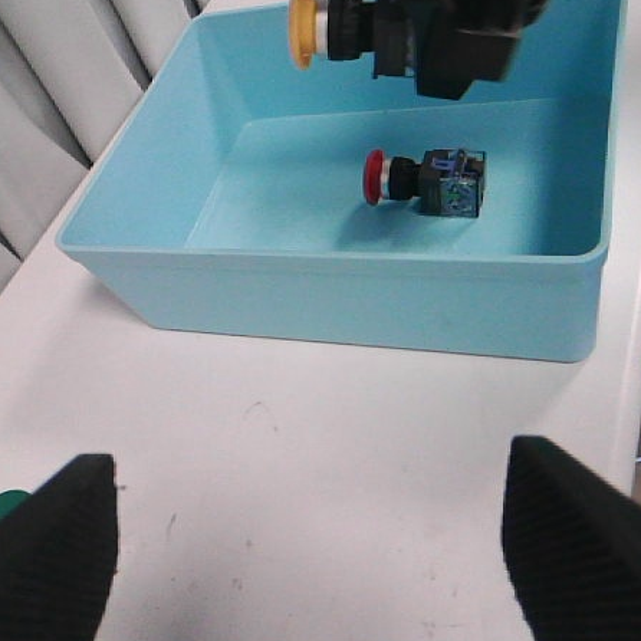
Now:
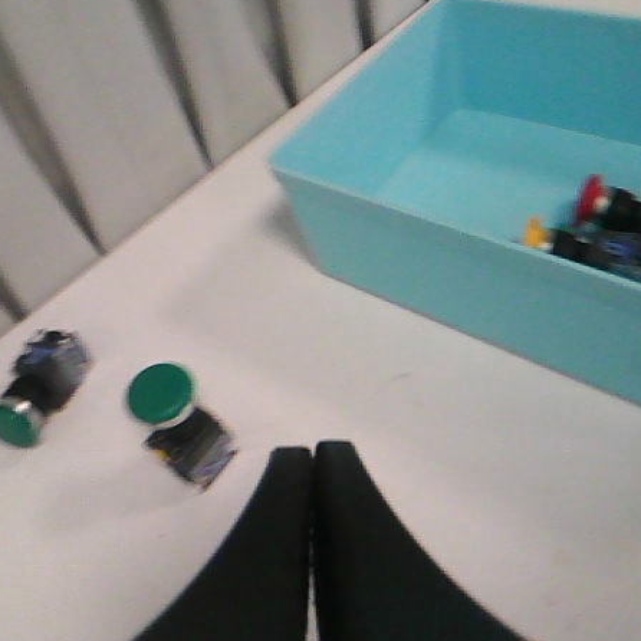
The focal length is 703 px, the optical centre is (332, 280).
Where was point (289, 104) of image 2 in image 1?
[87, 164]
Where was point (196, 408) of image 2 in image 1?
hidden
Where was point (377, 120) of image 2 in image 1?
[162, 160]
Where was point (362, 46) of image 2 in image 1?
[139, 85]
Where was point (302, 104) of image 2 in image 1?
[96, 161]
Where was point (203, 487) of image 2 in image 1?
hidden
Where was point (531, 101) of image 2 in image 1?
[308, 92]
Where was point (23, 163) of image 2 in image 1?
out of view
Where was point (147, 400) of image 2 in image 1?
out of view
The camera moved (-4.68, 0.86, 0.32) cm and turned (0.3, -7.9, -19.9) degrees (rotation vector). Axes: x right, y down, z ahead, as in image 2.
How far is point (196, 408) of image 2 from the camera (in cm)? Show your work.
In image 1: hidden, so can't triangulate
Depth ≈ 37.9 cm
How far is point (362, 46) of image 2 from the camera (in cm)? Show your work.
In image 1: (139, 85)
Lens distortion: small
With the camera's turn undone = (139, 85) rotated by (-0.3, 7.9, 19.9) degrees = (313, 57)
Disparity in x = 313 − 362 = -49 px
Pixels from centre = 313 − 332 = -19 px
Depth = (focal length × move right − pixels from centre × move ahead) / disparity = (703 × (-4.68) − (-19) × 0.32) / (-49) = (-3290.04 − (-6.08)) / (-49) = -3283.96 / (-49) = 67.0 cm
